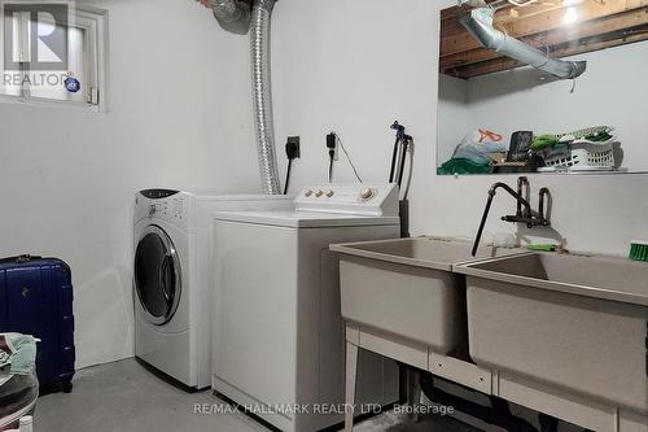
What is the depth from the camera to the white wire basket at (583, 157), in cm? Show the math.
Edges: (545, 158), (622, 158)
Real span parallel to the image plane ≈ 28.4 cm
Span in pixels = 622 - 545 = 77 px
Focal length ≈ 440 px
Distance = focal length × real span / span in pixels = 440 × 28.4 / 77 = 162.3 cm
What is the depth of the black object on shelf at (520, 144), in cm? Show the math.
Edges: (523, 130), (516, 161)
Real span parallel to the image plane ≈ 13.2 cm
Span in pixels = √((523 - 516)² + (161 - 130)²) = 32 px
Distance = focal length × real span / span in pixels = 440 × 13.2 / 32 = 181.5 cm
